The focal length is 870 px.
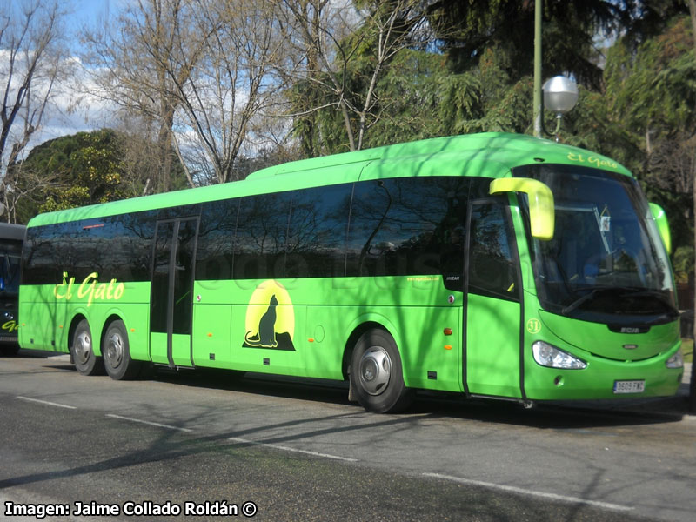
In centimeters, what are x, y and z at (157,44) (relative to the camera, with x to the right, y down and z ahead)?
(-448, -509, 2055)

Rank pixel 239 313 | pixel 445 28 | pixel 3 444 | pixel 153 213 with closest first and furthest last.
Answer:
pixel 3 444, pixel 239 313, pixel 153 213, pixel 445 28

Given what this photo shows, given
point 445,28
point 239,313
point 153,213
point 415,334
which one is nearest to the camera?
point 415,334

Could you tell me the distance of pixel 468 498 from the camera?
602 cm

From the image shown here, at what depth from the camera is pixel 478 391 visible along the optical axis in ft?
31.8

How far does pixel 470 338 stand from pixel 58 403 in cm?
575

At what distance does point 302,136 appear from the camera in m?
23.3

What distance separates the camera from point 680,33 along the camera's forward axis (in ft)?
82.4

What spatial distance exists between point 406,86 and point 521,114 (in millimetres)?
3535

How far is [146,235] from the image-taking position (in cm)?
1559

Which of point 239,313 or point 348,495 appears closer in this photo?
point 348,495

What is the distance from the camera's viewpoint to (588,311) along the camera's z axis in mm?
9336

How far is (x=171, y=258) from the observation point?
14.9 meters

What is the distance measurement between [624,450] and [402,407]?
10.4 feet

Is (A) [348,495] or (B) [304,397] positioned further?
(B) [304,397]

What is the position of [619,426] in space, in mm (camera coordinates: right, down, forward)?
(3149, 1920, 10109)

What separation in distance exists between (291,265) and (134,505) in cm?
670

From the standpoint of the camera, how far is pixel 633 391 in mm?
9531

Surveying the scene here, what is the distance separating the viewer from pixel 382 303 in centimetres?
1088

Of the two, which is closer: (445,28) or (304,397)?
(304,397)

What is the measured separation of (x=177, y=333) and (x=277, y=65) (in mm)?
7860

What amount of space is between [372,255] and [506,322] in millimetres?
2286

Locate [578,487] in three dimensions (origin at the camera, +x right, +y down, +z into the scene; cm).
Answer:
(171, 167, 645)
